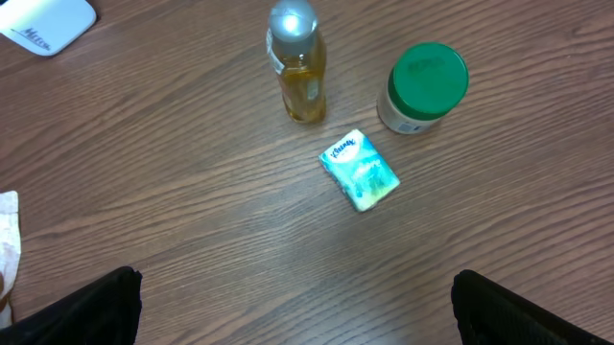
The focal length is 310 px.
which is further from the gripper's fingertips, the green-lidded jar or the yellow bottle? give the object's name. green-lidded jar
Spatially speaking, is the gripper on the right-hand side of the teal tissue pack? no
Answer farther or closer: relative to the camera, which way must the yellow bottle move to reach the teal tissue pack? farther
